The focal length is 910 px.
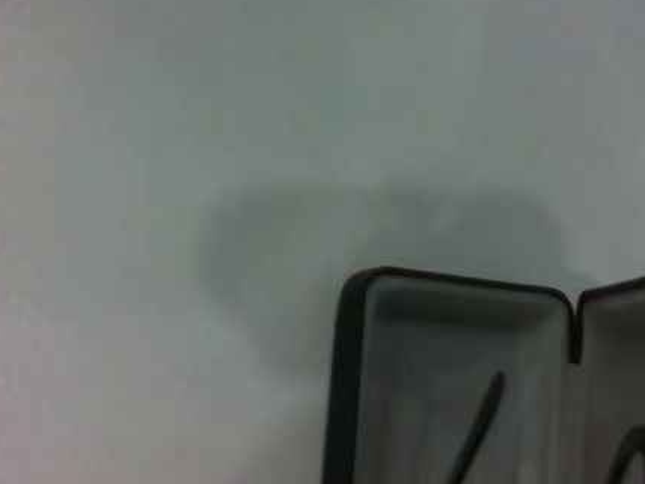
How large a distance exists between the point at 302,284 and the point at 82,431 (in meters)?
0.068

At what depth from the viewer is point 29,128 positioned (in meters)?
0.223

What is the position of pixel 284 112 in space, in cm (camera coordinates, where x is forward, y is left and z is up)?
(25.1, 1.1, 3.6)

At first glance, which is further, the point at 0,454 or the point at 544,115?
the point at 544,115

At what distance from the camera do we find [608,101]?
0.973 ft

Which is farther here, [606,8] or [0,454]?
[606,8]

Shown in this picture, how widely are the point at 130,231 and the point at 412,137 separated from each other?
3.45 inches

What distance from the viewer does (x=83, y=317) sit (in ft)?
0.740

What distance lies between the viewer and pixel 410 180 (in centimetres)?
26.6

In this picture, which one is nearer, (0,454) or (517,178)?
(0,454)

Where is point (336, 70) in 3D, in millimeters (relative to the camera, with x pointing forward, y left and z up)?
(258, -4, 49)

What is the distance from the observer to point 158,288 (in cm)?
23.4

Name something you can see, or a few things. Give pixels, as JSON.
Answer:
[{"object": "black glasses", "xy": [464, 463]}, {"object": "open case", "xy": [440, 343]}]

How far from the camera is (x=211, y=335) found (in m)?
0.239

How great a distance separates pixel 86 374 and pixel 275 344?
1.95 inches

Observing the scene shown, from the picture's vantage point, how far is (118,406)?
228mm

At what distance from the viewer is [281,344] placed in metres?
0.246
